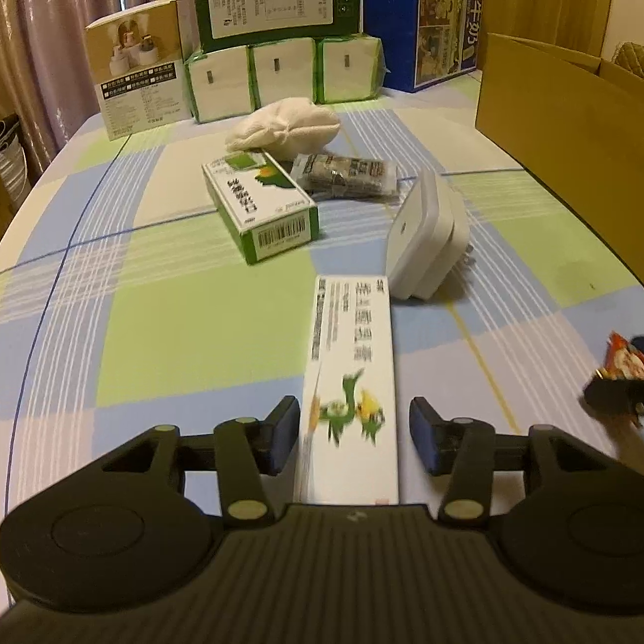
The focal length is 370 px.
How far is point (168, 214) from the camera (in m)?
0.280
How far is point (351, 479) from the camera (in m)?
0.128
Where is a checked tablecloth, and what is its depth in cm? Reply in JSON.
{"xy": [167, 322], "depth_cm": 20.8}
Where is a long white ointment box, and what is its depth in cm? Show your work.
Position in the image: (351, 356)
Edges: (303, 389), (395, 389)
Size in the image = 395 - 303 = 92 px
Actual size: about 3.8 cm
Distance = focal length * actual size / size in the image = 370 * 3.8 / 92 = 15.3 cm
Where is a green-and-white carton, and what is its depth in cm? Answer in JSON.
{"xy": [262, 203], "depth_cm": 23.7}
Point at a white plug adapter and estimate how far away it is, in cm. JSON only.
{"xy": [423, 238], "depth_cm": 17.8}
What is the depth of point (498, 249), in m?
0.256
